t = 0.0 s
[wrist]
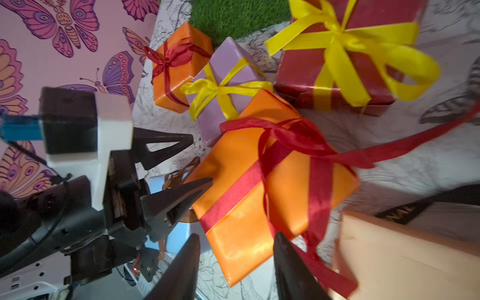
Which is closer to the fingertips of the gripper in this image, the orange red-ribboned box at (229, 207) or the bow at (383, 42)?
The orange red-ribboned box.
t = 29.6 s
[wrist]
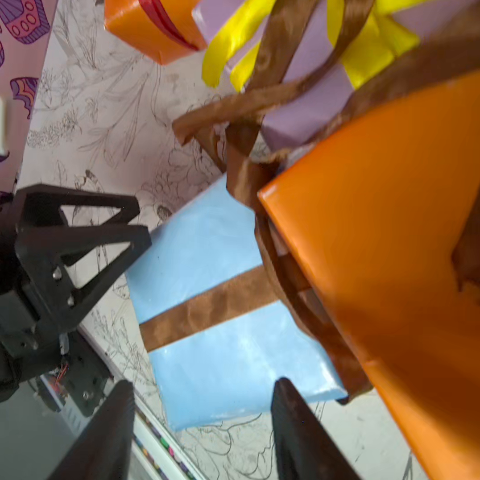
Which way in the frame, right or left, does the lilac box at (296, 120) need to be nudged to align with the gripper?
Left.
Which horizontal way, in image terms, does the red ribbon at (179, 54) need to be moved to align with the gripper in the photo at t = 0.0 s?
Right.
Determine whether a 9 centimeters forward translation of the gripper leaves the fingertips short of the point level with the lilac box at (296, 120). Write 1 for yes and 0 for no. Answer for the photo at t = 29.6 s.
1
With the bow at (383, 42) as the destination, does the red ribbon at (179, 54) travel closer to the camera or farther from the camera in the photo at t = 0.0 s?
Closer.
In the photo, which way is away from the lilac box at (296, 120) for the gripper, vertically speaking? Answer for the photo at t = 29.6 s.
Down.
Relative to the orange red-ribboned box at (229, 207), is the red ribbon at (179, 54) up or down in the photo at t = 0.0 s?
Up.
